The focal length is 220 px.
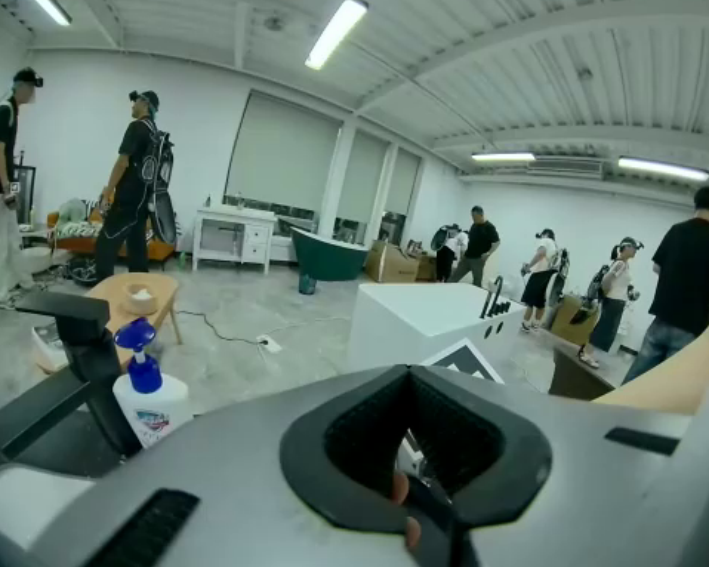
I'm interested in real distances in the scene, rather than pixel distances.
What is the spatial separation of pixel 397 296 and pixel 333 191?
2.791 metres

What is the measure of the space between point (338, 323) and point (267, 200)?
2423mm

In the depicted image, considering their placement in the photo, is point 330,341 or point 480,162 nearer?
point 330,341

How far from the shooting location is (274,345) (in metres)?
1.675

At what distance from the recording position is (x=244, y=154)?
3.001m

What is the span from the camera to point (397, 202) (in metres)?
4.299

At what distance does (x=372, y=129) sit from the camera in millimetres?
3471

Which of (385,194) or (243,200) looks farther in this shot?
(385,194)

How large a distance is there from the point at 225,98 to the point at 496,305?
422.0 centimetres

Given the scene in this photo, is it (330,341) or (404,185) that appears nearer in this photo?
(330,341)

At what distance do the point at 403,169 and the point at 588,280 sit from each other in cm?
408.5

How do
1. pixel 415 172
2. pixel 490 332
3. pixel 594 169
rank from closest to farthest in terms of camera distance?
1. pixel 490 332
2. pixel 594 169
3. pixel 415 172

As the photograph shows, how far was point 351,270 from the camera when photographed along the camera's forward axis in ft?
11.327

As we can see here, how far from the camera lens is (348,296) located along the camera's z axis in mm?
2929

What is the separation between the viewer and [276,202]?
3.493 metres

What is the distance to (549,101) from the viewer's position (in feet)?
4.552

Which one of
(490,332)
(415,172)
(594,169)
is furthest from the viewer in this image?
(415,172)

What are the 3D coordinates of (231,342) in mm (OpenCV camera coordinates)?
(-911, 440, 1608)

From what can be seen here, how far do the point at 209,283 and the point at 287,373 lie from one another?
1660mm

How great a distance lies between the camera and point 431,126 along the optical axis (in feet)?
10.472

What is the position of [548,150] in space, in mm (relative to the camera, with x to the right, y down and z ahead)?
(3061, -2158, 2363)

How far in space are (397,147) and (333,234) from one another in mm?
2101

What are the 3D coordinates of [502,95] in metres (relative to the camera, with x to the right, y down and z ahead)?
(1.641, -2.226, 1.704)
